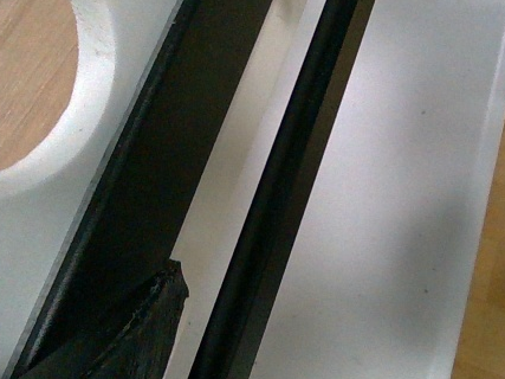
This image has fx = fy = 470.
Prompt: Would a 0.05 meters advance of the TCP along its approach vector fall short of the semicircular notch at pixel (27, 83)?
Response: yes

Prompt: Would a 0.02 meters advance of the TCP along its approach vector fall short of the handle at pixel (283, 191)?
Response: no

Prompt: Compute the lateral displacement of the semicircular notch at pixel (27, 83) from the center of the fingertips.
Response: left by 130 millimeters

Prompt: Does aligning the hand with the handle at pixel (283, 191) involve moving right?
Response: no

